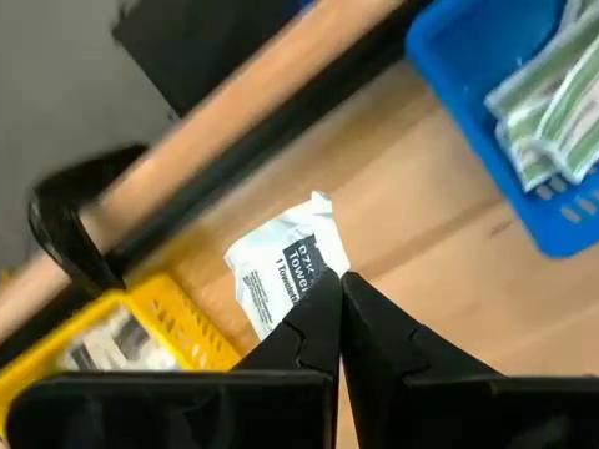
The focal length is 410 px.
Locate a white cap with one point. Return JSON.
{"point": null}
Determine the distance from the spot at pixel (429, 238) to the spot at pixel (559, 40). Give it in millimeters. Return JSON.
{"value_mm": 113}
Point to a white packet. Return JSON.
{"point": [282, 270]}
